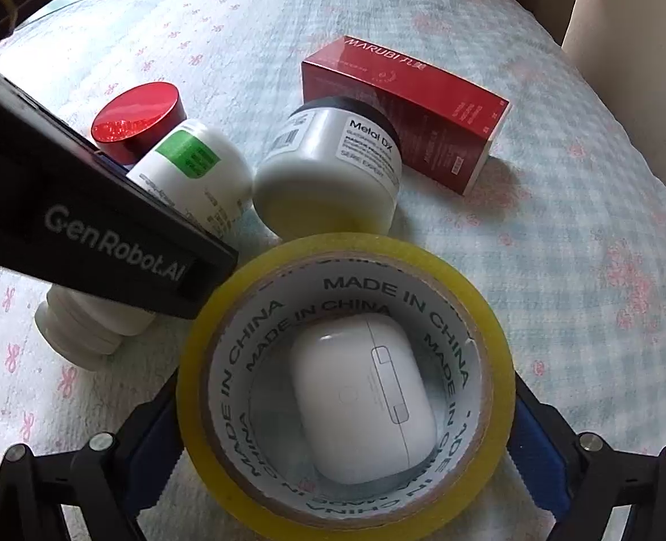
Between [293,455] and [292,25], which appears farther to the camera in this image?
[292,25]

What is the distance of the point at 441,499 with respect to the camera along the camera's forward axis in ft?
0.234

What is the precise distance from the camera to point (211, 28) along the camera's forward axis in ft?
0.839

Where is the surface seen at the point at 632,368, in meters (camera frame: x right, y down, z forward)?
(0.142, 0.047, 0.115)

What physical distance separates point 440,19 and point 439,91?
8.33 inches

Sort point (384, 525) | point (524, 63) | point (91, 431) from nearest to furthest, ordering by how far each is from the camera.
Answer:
1. point (384, 525)
2. point (91, 431)
3. point (524, 63)

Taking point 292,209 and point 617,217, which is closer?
point 292,209

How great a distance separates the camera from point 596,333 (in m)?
0.125

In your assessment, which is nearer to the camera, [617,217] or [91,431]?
[91,431]

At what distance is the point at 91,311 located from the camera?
102 mm

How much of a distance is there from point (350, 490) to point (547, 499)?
0.066m

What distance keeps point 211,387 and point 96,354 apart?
6.6 cm

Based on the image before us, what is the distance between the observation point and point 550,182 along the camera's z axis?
0.542 feet

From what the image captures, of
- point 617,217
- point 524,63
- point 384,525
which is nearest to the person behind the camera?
point 384,525

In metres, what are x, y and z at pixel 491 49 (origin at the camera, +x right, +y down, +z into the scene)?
(0.139, -0.198, 0.241)

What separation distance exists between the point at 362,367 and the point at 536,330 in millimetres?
78

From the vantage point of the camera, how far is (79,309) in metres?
0.101

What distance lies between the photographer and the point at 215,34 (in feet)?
0.811

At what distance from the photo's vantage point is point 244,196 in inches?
5.16

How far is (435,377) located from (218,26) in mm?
336

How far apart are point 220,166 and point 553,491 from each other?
145 mm

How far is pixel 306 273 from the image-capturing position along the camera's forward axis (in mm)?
106

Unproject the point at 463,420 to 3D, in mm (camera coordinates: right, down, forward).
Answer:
(38, 44, 91)
